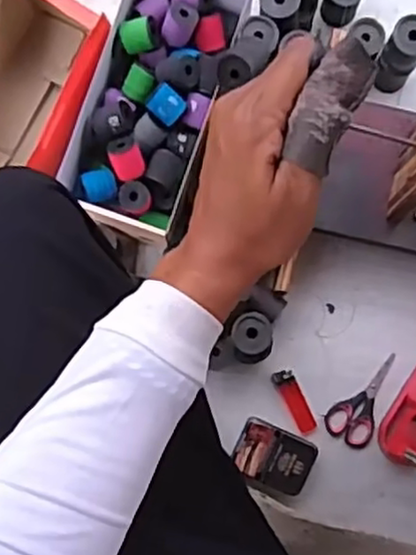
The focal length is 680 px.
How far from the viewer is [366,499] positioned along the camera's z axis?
2.672ft

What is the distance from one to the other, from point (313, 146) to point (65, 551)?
0.866 feet

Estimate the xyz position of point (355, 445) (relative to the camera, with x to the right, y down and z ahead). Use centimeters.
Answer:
(18.0, 20.5, 81.2)

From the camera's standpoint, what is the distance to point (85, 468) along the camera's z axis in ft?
1.27

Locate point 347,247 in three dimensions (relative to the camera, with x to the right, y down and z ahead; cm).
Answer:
(17.1, -3.5, 85.3)

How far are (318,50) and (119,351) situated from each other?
197 millimetres

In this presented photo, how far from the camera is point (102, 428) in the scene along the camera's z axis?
0.39 m

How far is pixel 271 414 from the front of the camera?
81.7cm

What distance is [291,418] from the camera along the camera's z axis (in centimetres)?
81.3

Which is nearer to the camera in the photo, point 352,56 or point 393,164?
point 352,56

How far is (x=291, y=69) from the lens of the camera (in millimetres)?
381

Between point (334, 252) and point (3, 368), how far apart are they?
0.51 meters

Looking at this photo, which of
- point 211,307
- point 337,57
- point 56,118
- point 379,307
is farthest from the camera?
point 379,307

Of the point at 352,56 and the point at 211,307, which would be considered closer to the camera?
the point at 352,56

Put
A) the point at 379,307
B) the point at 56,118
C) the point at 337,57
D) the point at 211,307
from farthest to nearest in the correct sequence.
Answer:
the point at 379,307 → the point at 56,118 → the point at 211,307 → the point at 337,57

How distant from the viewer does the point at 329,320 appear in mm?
834

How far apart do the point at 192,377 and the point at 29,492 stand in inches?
4.62

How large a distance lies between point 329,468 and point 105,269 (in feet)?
1.60

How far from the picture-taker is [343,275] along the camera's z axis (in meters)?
0.85

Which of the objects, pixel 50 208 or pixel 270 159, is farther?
pixel 50 208

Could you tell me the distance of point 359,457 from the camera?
0.81 m

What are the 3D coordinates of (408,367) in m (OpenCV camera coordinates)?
(0.243, 0.109, 0.821)

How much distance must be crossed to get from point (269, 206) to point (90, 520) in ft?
0.68
